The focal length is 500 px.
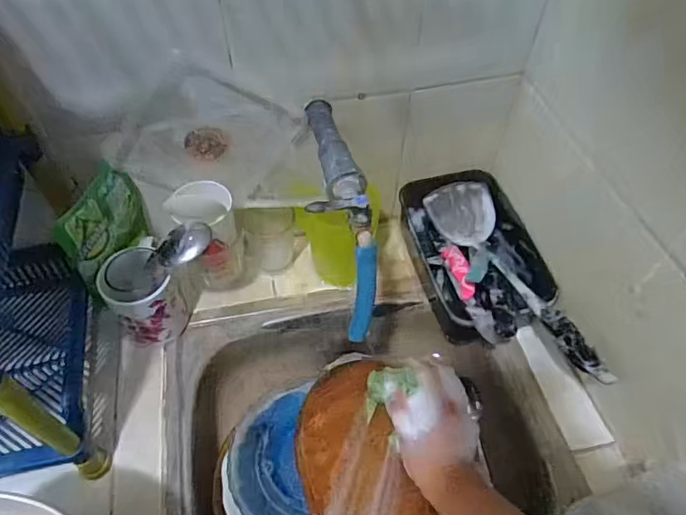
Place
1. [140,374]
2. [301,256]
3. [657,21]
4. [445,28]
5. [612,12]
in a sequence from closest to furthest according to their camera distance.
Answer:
[657,21] → [612,12] → [445,28] → [140,374] → [301,256]

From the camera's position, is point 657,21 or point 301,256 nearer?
point 657,21

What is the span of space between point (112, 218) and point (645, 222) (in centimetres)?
54.6

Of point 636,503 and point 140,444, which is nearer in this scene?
point 636,503

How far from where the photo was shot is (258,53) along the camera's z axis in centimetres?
50.4

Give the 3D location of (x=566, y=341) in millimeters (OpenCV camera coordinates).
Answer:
(235, 88, 522)

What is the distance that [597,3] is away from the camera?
471 mm

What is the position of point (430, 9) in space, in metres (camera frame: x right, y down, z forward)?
(0.090, -0.254, 0.510)

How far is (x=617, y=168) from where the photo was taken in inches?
18.73

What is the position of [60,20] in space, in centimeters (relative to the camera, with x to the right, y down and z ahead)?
(-24.5, -20.5, 43.0)

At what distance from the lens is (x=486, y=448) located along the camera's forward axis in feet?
2.10

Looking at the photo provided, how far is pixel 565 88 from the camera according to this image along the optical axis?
52.6 centimetres

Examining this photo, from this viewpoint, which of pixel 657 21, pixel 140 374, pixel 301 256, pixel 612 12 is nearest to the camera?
pixel 657 21

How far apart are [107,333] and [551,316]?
0.53 m

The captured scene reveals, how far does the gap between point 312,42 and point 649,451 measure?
539mm

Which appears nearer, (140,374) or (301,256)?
(140,374)

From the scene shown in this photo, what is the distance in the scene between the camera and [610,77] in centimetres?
47.1

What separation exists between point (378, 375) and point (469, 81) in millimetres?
357

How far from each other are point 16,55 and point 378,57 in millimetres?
345

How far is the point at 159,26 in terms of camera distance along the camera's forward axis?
460 mm

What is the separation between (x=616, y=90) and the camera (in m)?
0.47

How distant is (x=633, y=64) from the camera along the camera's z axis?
0.44 m

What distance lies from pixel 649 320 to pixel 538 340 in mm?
171
